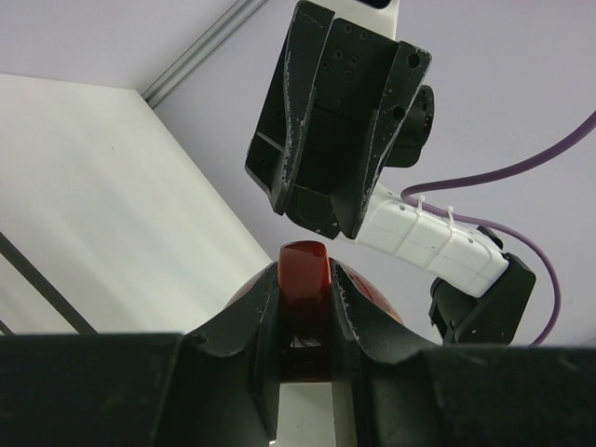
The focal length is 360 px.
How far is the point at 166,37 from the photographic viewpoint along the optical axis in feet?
2.059

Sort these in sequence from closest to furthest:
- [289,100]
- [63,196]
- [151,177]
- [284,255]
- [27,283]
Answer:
[284,255] → [289,100] → [27,283] → [63,196] → [151,177]

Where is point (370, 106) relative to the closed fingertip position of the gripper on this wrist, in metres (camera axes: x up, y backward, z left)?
(0.090, -0.071, -0.040)

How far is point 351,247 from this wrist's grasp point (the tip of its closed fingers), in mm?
676

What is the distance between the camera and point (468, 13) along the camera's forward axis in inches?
25.60

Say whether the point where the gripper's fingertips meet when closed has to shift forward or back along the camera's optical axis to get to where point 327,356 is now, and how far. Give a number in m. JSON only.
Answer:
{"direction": "back", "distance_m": 0.037}

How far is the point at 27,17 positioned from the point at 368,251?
67.8 cm

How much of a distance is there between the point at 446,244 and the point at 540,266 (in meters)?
0.508

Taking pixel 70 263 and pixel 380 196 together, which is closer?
pixel 380 196

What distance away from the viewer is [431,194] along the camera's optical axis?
747 mm

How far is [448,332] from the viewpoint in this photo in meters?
0.423

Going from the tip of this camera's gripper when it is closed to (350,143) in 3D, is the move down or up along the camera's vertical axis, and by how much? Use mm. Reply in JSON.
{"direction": "up", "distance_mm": 69}

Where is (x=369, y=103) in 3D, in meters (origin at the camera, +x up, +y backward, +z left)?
(0.073, -0.221, -0.040)

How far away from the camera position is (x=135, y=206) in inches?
20.15

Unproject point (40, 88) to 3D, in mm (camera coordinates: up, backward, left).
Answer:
(185, -488, 356)

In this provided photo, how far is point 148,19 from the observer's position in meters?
0.550

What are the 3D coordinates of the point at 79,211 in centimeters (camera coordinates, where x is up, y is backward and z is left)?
(1.4, -42.0, 26.0)

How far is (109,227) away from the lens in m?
0.445

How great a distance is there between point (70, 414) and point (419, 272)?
32.75 inches

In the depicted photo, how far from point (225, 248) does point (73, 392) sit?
632 millimetres

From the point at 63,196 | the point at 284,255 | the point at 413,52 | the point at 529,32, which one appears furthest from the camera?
the point at 529,32

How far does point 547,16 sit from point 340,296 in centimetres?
77.8

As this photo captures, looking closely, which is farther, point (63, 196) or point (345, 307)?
point (63, 196)

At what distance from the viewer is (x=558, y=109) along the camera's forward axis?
2.193 feet

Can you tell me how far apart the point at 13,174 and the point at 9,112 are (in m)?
0.098

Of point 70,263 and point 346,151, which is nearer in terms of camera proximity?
point 346,151

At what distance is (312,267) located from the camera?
117 mm
